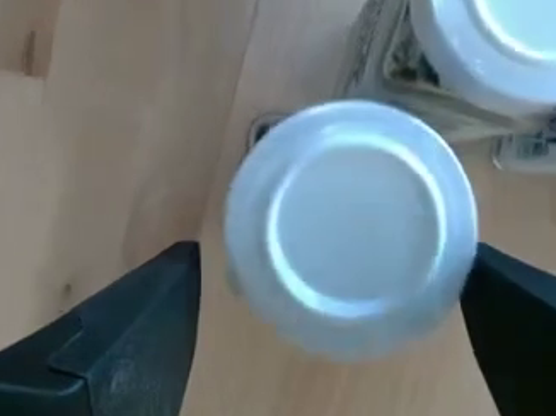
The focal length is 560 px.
fingertips—the white cap seen at <350, 215> distance?
=> Roughly 1.7 centimetres
